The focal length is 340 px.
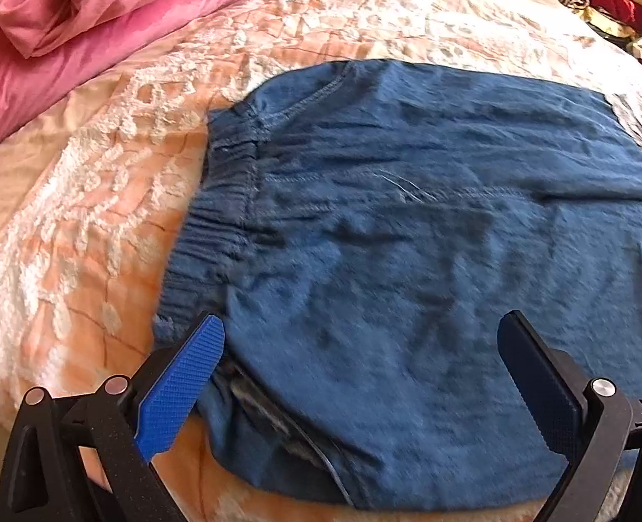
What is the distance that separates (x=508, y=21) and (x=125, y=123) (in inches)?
24.55

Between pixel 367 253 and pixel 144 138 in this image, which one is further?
pixel 144 138

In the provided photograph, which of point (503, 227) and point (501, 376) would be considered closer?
point (501, 376)

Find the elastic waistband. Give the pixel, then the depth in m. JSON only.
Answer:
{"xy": [212, 225], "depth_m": 0.169}

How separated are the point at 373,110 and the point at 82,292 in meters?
0.23

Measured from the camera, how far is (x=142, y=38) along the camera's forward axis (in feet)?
1.19

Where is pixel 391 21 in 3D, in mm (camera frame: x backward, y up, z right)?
(-367, 325, 89)

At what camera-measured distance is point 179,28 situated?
40.8 centimetres

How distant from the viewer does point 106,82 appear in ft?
1.00

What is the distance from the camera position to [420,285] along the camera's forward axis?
16.5 centimetres

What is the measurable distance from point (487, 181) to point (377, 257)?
9.4 centimetres

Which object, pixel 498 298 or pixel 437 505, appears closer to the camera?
pixel 437 505

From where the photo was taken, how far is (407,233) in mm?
178

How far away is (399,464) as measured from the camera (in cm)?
12.4

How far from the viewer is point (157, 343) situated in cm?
14.5

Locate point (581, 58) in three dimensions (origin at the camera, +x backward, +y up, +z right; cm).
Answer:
(-36.1, 33.4, 43.6)

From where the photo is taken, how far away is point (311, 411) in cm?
12.7

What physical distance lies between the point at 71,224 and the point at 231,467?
190 mm
